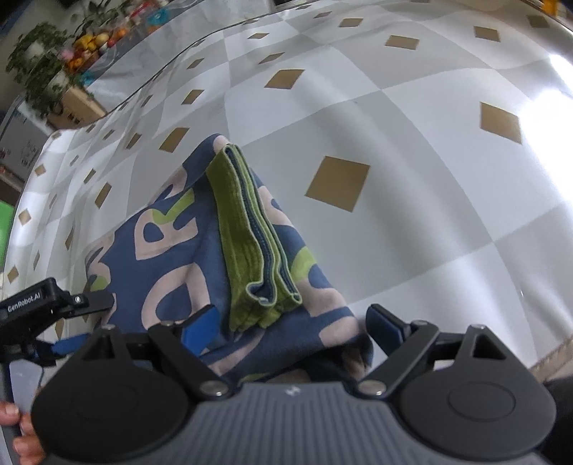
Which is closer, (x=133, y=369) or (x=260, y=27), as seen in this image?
(x=133, y=369)

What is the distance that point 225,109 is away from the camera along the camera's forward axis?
1.006ft

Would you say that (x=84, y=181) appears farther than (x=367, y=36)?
Yes

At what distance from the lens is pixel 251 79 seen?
32.3 cm

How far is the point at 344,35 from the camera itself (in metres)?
0.34

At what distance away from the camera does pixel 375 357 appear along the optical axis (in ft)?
0.47

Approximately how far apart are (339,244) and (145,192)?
0.26 m

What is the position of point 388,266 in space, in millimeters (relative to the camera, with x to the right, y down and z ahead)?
(62, 13, 165)

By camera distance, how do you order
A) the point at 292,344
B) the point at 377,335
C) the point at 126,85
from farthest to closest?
1. the point at 126,85
2. the point at 292,344
3. the point at 377,335

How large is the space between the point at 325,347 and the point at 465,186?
0.496ft

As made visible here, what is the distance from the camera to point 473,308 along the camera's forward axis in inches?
5.26

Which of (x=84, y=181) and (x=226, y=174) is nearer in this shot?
(x=226, y=174)

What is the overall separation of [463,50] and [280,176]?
0.31m

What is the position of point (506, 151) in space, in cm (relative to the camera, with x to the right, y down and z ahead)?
(18.0, -8.0, 16.0)

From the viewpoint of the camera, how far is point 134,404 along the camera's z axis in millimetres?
45

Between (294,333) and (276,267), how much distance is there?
4.2 centimetres

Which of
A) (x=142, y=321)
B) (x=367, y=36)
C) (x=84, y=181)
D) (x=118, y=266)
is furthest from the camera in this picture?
(x=84, y=181)

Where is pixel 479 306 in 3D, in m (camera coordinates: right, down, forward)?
(0.115, 0.037, 0.133)

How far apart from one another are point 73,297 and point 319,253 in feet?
0.65

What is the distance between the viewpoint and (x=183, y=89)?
0.47 meters

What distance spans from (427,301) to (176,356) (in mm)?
141

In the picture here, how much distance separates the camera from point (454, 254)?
15.1cm

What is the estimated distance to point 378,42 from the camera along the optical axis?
10.69 inches
